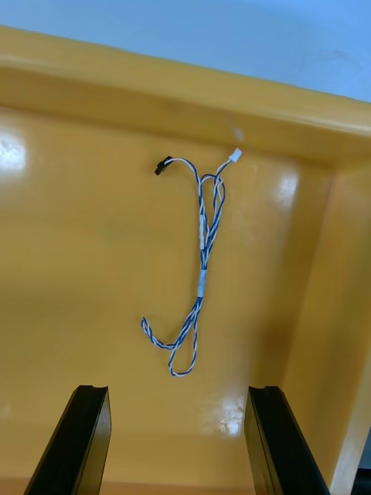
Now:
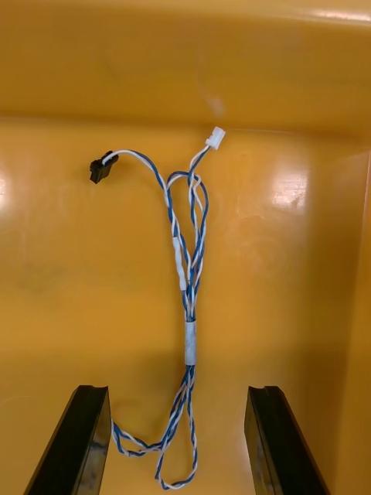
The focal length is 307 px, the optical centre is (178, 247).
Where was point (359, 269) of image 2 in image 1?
[317, 251]
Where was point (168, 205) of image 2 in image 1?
[199, 194]
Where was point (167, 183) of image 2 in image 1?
[201, 180]
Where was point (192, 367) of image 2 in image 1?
[200, 299]
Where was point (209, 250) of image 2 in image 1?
[221, 226]
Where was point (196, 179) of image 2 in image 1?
[220, 180]
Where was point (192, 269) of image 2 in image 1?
[209, 237]
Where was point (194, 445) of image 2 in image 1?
[194, 349]
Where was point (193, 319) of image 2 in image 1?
[205, 268]
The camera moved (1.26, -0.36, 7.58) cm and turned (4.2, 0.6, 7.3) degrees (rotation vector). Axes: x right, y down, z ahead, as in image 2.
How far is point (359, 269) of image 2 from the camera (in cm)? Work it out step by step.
Same point in image 1: (317, 251)
Lens distortion: small
Corrected for the turn = (317, 251) rotated by (-4.2, -0.6, -7.3) degrees = (314, 256)
Parallax in x = 314 - 359 = -45 px
Pixels from centre = 314 - 178 = 136 px
Depth = (focal length * move right - pixels from centre * move ahead) / parallax = (307 * 1.26 - 136 * 7.58) / (-45) = (386.82 - 1030.88) / (-45) = -644.06 / (-45) = 14.3 cm
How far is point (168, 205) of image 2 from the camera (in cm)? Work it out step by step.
Same point in image 1: (199, 194)
Lens distortion: small
Corrected for the turn = (199, 194) rotated by (-4.2, -0.6, -7.3) degrees = (190, 215)
Parallax in x = 190 - 168 = 22 px
Pixels from centre = 190 - 178 = 12 px
Depth = (focal length * move right - pixels from centre * move ahead) / parallax = (307 * 1.26 - 12 * 7.58) / 22 = (386.82 - 90.96) / 22 = 295.86 / 22 = 13.4 cm
